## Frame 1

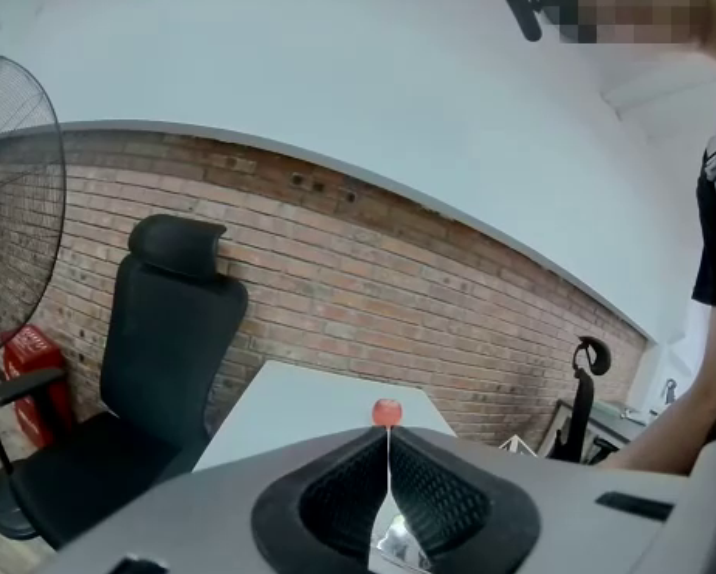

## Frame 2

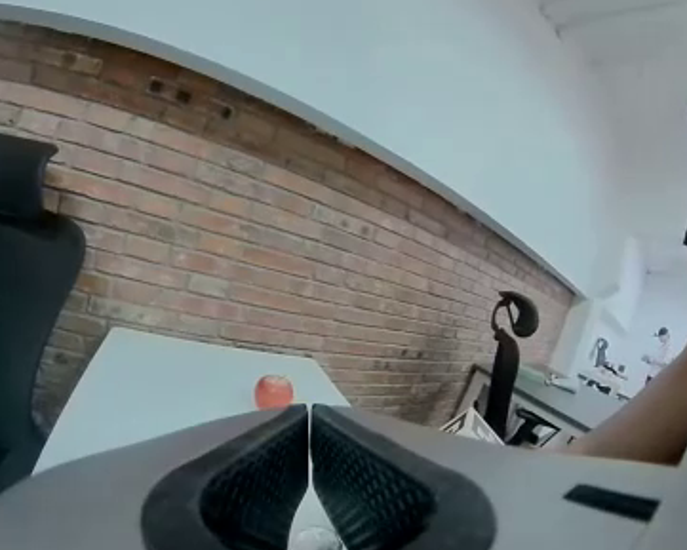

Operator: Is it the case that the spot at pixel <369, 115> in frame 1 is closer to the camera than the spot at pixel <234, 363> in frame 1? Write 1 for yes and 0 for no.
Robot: 1
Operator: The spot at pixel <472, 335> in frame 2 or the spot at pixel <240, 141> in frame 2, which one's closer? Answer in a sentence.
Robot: Comparing the spot at pixel <240, 141> in frame 2 and the spot at pixel <472, 335> in frame 2, the smaller distance from the camera belongs to the spot at pixel <240, 141> in frame 2.
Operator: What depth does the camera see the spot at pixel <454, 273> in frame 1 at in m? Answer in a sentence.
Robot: Relative to the camera, the spot at pixel <454, 273> in frame 1 sits at a depth of 0.897 m.
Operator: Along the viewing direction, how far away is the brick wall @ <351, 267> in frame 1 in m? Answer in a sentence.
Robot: The brick wall @ <351, 267> in frame 1 is at a depth of 0.839 m.
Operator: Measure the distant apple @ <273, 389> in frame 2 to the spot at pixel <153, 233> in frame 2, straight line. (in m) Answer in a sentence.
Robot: The direct distance between the distant apple @ <273, 389> in frame 2 and the spot at pixel <153, 233> in frame 2 works out to 0.495 m.
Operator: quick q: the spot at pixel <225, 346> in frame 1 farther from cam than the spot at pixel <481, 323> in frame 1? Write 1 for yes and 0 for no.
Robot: 0
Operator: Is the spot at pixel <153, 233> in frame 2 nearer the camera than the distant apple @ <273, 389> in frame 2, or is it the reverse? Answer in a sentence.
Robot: Checking the spot at pixel <153, 233> in frame 2 against the distant apple @ <273, 389> in frame 2, the one with less depth is the distant apple @ <273, 389> in frame 2.
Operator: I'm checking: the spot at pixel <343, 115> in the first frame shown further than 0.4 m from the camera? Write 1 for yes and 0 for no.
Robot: 1
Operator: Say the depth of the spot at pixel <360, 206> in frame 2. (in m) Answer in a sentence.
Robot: The depth of the spot at pixel <360, 206> in frame 2 is 0.941 m.
